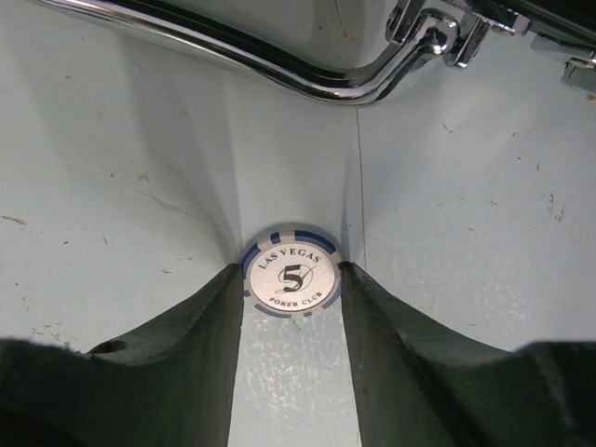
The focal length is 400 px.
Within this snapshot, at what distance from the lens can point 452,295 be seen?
0.162m

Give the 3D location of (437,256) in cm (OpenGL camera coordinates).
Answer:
(5.3, -1.3, -15.2)

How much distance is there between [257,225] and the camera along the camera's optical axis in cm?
14.1

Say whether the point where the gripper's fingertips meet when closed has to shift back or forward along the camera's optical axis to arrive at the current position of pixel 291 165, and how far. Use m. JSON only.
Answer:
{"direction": "back", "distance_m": 0.019}

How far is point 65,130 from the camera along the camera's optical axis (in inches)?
4.74

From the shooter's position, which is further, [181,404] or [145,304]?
[145,304]

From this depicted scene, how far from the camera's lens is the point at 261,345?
17.1 cm

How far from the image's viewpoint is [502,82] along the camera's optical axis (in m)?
0.120

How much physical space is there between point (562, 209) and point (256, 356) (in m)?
0.133

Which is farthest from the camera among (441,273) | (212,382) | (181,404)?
(441,273)

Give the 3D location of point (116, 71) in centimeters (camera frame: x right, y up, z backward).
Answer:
(-5.2, 4.3, -11.3)

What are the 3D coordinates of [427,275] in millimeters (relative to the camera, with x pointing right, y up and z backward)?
(51, -20, -156)

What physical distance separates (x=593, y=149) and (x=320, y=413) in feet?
0.530

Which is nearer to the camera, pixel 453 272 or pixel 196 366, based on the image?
pixel 196 366

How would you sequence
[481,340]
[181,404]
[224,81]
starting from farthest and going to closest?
1. [481,340]
2. [224,81]
3. [181,404]

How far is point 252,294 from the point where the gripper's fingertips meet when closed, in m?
0.019

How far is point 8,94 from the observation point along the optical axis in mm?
114

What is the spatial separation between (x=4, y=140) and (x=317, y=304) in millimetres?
120

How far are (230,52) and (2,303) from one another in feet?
0.437

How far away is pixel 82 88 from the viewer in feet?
0.375

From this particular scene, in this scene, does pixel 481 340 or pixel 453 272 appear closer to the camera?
pixel 453 272

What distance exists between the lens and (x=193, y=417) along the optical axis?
0.235 feet

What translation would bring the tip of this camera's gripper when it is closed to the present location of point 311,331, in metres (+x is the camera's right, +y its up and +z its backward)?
(0.008, -0.028, -0.020)

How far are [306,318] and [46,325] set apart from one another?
0.349ft

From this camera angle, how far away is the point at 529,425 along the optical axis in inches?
1.44

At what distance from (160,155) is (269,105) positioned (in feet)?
0.125

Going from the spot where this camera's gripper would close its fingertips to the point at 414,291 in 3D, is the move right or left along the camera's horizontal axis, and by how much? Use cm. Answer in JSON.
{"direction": "right", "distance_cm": 4.9}
